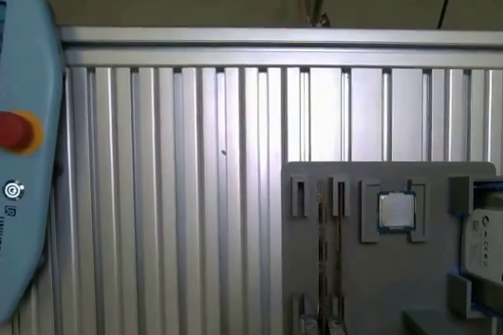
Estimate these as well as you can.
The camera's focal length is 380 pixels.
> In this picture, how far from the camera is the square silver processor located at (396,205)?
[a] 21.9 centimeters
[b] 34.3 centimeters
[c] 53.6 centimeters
b
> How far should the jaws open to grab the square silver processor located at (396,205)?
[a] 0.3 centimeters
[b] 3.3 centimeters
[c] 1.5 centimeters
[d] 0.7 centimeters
b
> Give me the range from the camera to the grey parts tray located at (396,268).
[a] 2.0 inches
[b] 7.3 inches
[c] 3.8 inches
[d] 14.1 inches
d
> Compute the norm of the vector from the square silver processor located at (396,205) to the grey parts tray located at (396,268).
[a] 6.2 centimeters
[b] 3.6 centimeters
a
